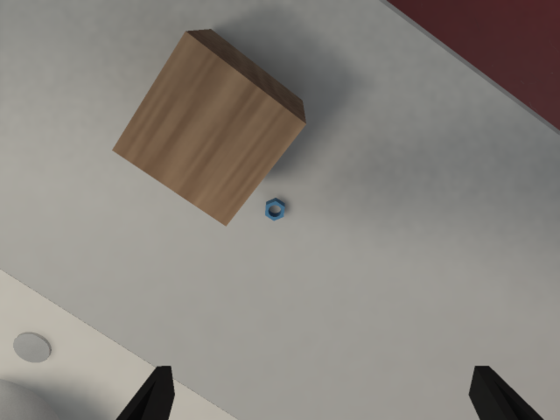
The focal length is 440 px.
Of the spot at (131, 34) and the nut at (273, 214), which has the smaller depth?

The spot at (131, 34).

Estimate depth: the coin at (31, 347). I need it in centimeters.

26.4 centimetres.

Camera-wise, the spot at (81, 240) or the cube at (212, 125), which is closer?

The cube at (212, 125).

Distance from the coin at (31, 347) to the cube at (212, 125)? I need it in centimeters.

19.9 centimetres.

The spot at (468, 140) is how far from the nut at (273, 214)? I need it in centimeters.

10.2 centimetres.

Give the 3D distance separating the spot at (81, 240) and the spot at (39, 10). I need it in centimeters.

11.3 centimetres.

Checking: how far is the spot at (468, 140) from my camera right now? I need it in centimeters.

21.1 centimetres.

Out of the spot at (39, 10) and the spot at (171, 416), which is closer in?

The spot at (39, 10).

